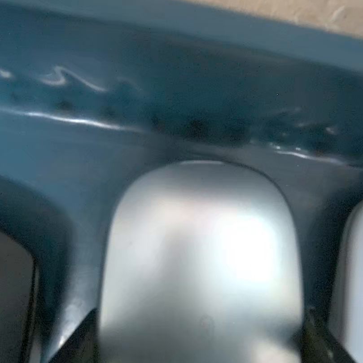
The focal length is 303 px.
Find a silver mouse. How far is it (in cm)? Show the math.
Position in the image: (197, 254)
Opposite edges: (101, 294), (302, 294)
Size in pixels = 302 - 101 = 201 px
Actual size: about 5.6 cm
Distance from the camera = focal length * actual size / size in pixels = 303 * 5.6 / 201 = 8.4 cm
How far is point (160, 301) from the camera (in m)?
0.081
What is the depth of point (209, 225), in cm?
8.5
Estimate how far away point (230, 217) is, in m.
0.086
